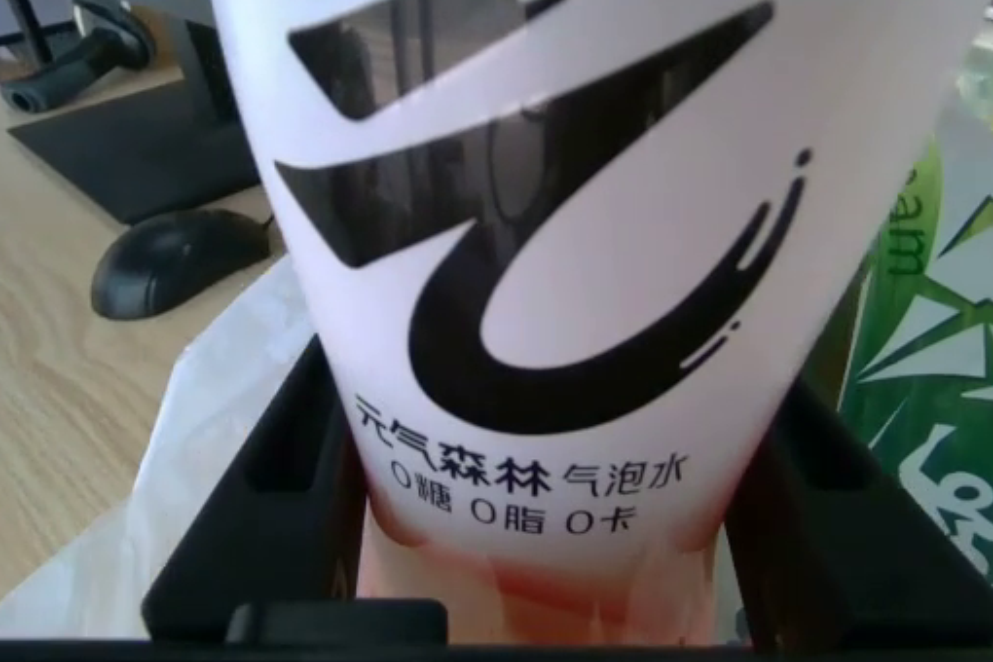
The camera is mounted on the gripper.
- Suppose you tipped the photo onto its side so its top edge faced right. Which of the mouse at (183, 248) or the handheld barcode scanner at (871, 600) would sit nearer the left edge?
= the handheld barcode scanner
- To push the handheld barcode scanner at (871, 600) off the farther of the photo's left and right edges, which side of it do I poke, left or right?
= right
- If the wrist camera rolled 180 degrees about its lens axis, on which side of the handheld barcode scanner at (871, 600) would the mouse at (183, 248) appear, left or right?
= right
